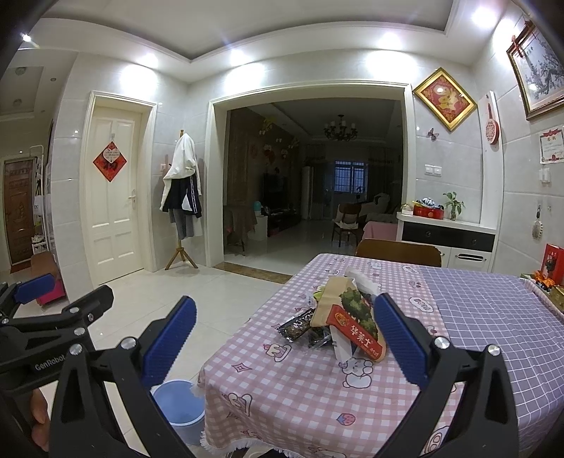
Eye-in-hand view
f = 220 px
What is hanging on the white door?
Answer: A red diamond-shaped decoration is hanging on the white door.
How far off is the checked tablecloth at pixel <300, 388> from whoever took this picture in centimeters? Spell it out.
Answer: twenty-eight centimetres
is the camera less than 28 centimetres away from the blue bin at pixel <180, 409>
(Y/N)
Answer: N
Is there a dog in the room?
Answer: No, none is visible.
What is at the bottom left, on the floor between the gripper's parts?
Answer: It is a light blue bucket or bin.
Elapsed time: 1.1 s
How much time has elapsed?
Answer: 1.1 s
